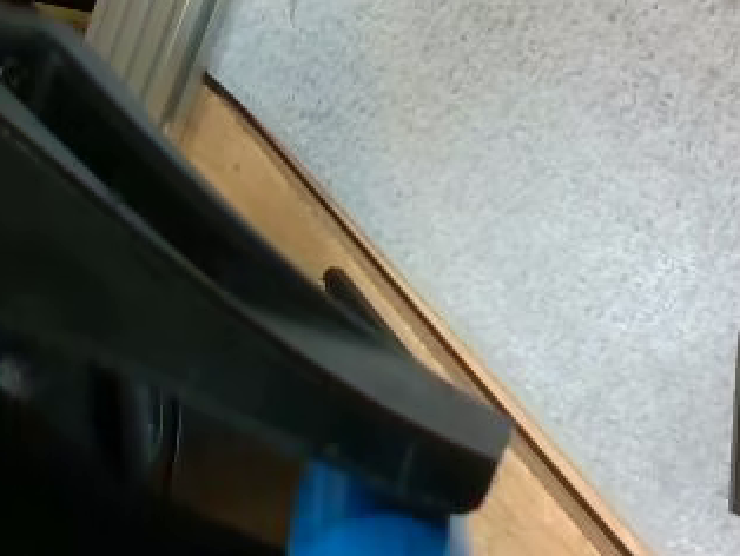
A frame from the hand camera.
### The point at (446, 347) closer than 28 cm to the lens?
no

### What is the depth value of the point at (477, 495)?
about 13.0 cm

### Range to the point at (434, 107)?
about 46.3 cm

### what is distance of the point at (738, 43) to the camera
about 36.4 cm

